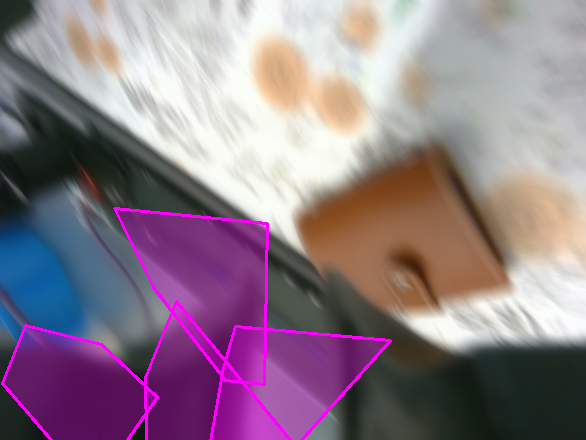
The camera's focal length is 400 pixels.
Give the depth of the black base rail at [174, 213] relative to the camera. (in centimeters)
37.1 centimetres
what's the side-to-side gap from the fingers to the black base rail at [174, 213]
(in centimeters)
10.9 centimetres left
